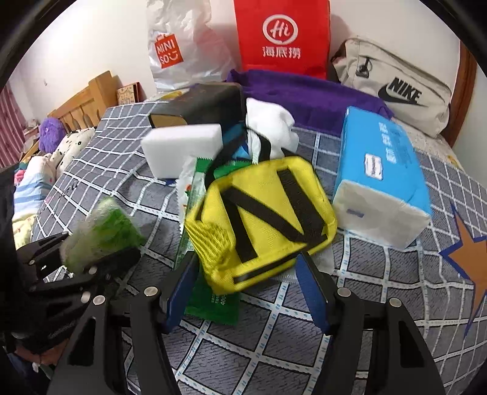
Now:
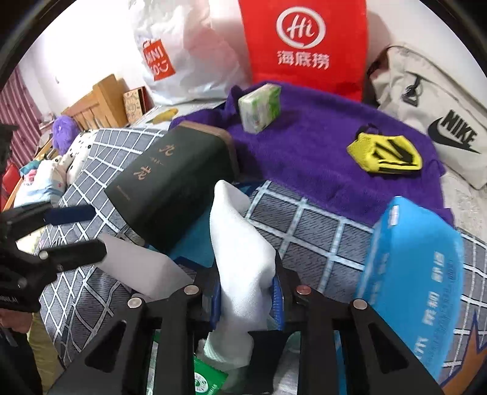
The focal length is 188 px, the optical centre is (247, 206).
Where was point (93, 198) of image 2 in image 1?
[113, 148]
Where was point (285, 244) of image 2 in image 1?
hidden
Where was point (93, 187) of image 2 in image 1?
[111, 142]
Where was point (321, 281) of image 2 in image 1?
[313, 158]
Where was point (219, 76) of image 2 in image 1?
[217, 65]
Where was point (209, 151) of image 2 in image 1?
[230, 91]
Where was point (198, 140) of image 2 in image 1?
[221, 87]
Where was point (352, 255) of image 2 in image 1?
[330, 149]
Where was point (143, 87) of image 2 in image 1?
[137, 83]
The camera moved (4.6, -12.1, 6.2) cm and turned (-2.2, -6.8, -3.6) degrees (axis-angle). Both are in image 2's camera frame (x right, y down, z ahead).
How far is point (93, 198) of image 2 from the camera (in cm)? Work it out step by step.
Same point in image 1: (113, 148)
Lens distortion: too large to triangulate
Estimated depth ≈ 23.3 cm
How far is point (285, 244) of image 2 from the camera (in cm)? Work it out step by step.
Same point in image 1: hidden, so can't triangulate
Estimated depth ≈ 15.7 cm
